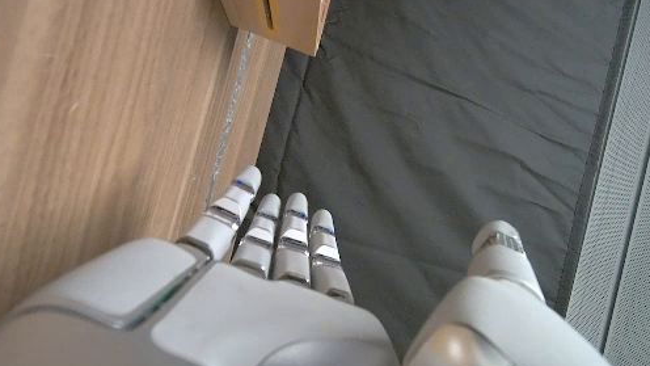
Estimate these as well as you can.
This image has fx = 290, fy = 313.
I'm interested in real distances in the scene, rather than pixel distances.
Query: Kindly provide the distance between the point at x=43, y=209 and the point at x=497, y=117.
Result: 81.1 centimetres
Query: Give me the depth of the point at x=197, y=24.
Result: 23.7 centimetres
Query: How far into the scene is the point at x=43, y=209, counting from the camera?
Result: 13.3 centimetres
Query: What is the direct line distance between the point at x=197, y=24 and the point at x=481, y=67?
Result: 69.3 centimetres
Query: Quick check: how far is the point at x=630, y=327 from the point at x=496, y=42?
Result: 118.9 centimetres
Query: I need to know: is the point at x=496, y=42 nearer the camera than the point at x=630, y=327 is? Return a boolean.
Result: true
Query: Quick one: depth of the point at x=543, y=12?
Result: 75.9 centimetres
